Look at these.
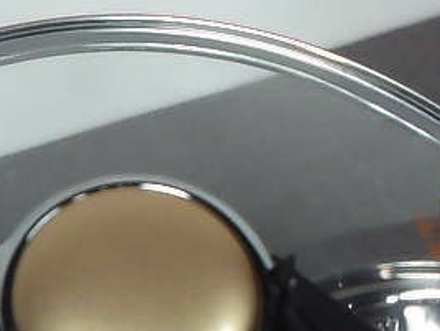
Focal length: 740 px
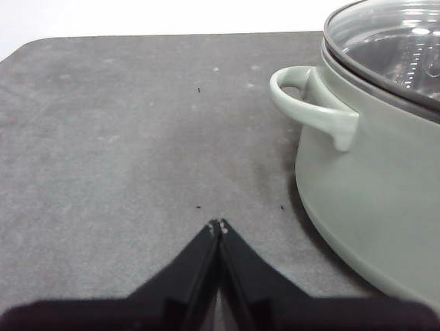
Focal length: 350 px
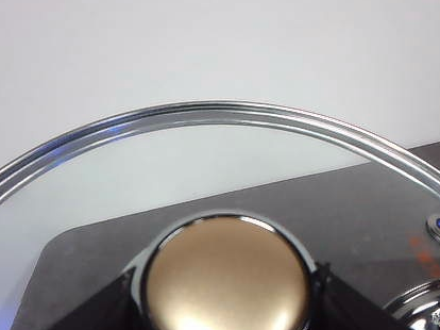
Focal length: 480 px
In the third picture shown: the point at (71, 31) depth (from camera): 70.3 cm
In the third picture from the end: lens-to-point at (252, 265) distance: 10.9 cm
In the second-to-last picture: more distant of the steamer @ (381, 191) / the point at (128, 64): the point at (128, 64)
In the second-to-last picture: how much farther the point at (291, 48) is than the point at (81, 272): 39.1 cm
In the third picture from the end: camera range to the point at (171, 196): 11.3 cm
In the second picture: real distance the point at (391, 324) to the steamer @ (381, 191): 15.1 cm
